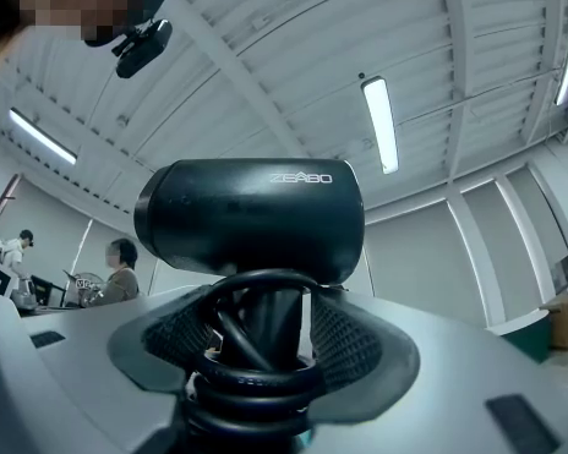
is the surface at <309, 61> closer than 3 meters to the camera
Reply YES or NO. YES
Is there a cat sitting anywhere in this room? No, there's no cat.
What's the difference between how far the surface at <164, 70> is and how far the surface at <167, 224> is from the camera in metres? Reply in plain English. Compared with the surface at <167, 224>, the surface at <164, 70> is farther from the lens by 1.07 meters.
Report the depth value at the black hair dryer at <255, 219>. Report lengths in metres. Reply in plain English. From the viewpoint of this photo, the black hair dryer at <255, 219> is 0.10 meters away.
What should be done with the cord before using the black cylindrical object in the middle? Unwind the cord gently from around the handle first, without yanking it.
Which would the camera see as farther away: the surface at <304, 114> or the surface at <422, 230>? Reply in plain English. As for the surface at <304, 114> and the surface at <422, 230>, the farther away is the surface at <422, 230>.
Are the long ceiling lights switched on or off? The long ceiling lights are switched on.
